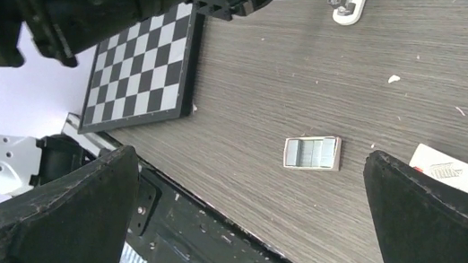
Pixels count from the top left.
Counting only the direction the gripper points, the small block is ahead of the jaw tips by 0.13 m.
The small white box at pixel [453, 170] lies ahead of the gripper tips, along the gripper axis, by 0.06 m.
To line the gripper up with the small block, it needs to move 0.05 m right.
